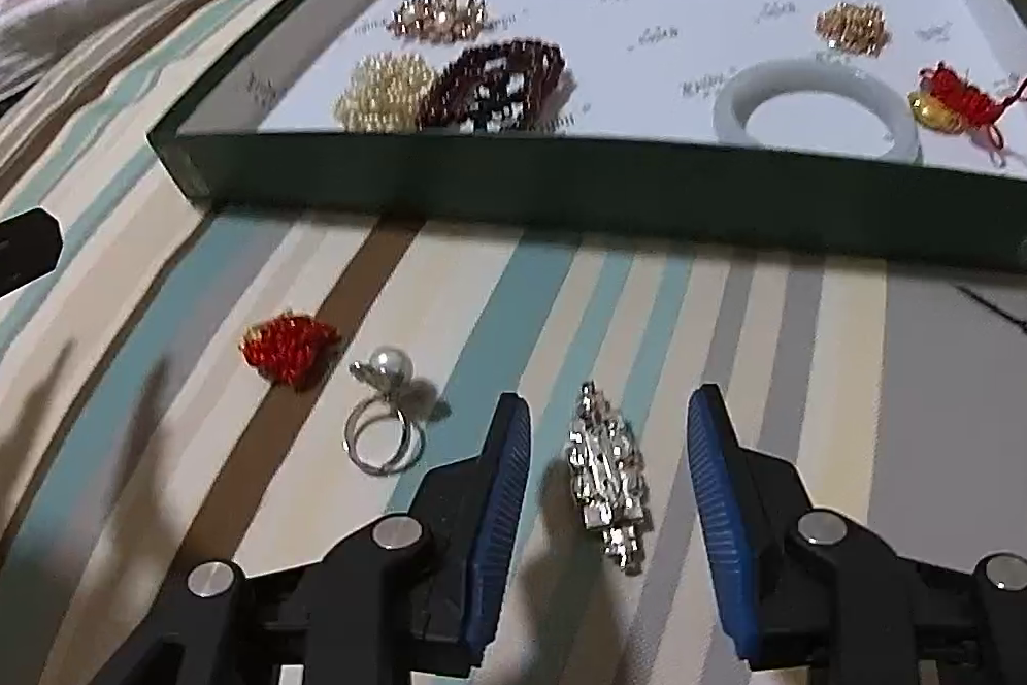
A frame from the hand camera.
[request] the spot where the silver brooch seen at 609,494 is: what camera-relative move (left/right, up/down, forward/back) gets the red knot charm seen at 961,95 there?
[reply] Left 5.0 in, down 4.3 in, back 2.6 in.
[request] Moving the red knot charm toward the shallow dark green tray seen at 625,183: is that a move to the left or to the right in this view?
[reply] Left.
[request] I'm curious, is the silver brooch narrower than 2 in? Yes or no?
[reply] Yes.
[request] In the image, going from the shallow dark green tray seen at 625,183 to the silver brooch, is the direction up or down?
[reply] Down.
